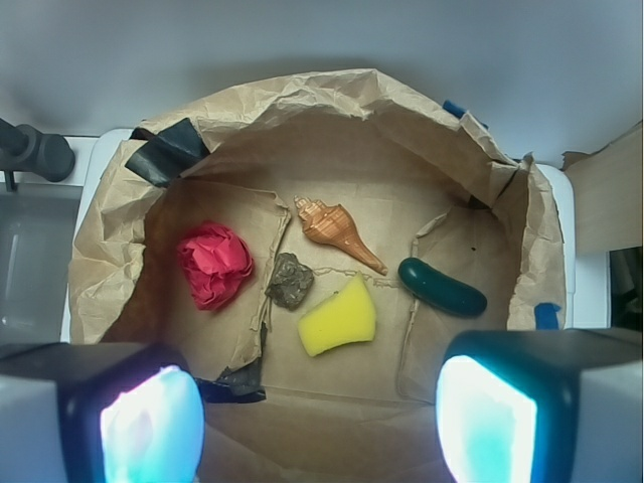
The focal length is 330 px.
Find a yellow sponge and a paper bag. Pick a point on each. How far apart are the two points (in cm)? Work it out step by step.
Yellow sponge: pixel (343, 319), depth ≈ 22.3 cm
Paper bag: pixel (349, 138), depth ≈ 24.2 cm
Difference across the image ≈ 12.8 cm
Depth difference = 24.2 - 22.3 = 1.9 cm
Straight-line distance = √(difference across the image² + depth difference²) = √(12.8² + 1.9²) = 12.9 cm
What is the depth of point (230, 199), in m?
0.263
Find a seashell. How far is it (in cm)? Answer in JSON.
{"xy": [327, 225], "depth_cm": 23.5}
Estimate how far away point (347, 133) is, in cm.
23.9
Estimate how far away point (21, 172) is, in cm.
29.2
